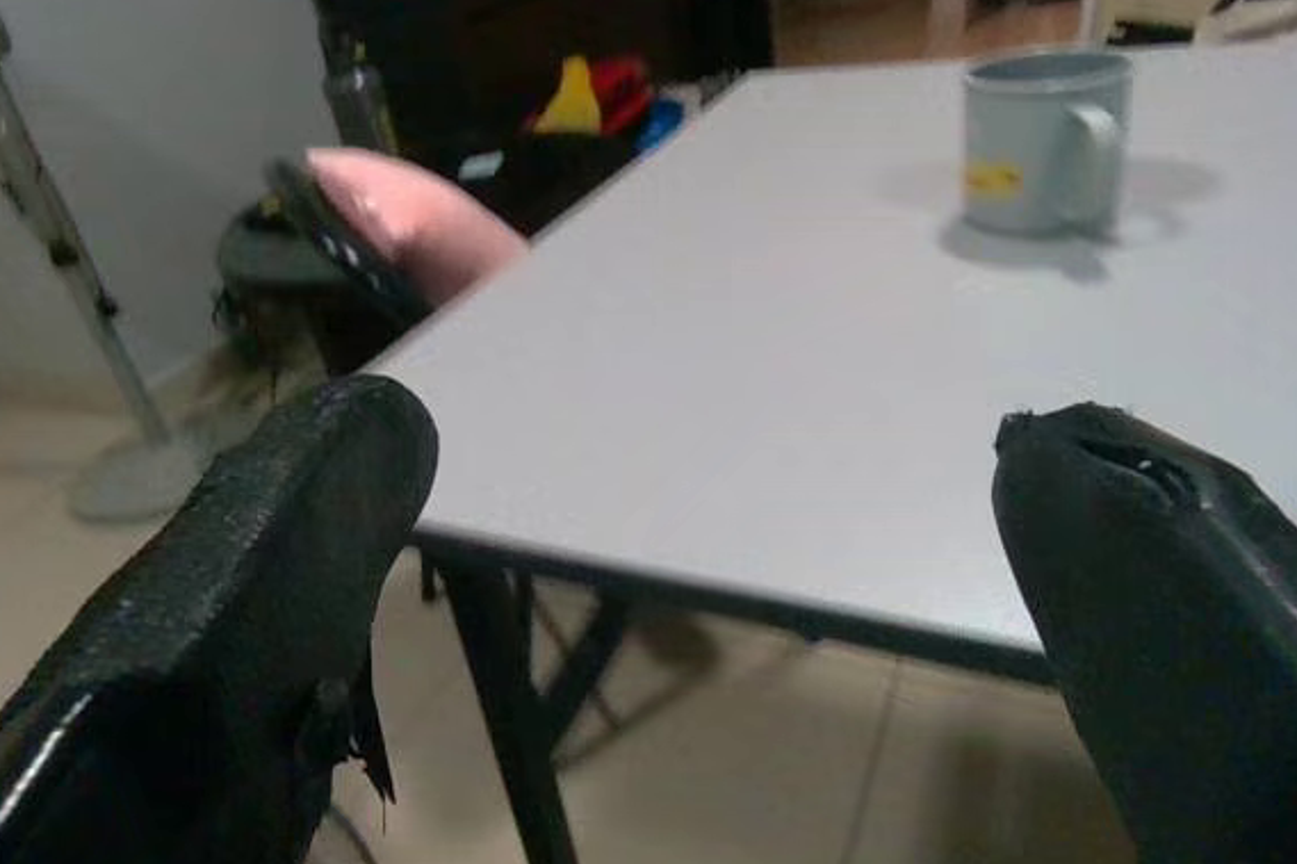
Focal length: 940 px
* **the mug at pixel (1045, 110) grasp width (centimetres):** 7.5
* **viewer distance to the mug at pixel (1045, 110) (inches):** 17.5
